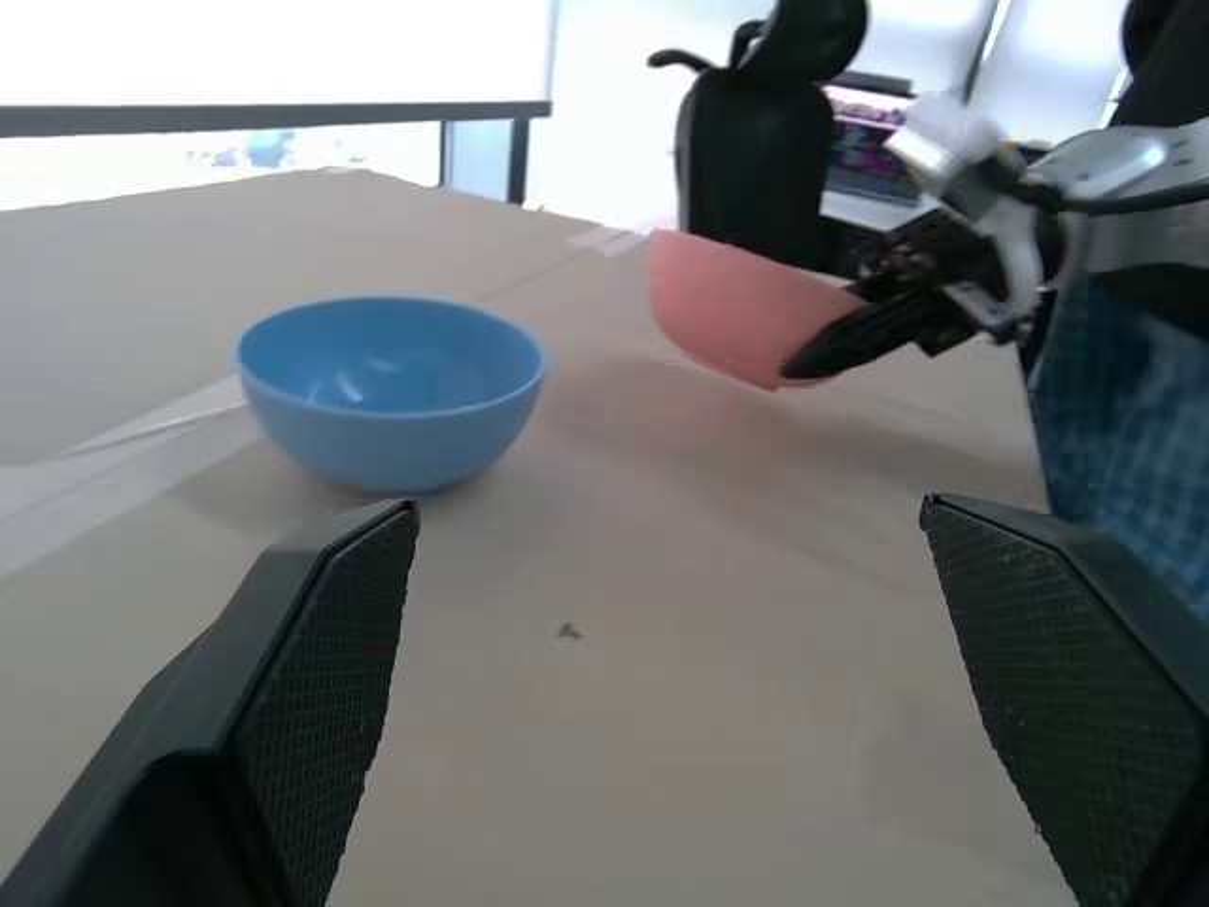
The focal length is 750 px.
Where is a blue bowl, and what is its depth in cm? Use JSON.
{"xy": [390, 390], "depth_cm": 37.1}
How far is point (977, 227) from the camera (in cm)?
34.8
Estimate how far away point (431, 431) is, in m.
0.28
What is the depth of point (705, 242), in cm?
41.1
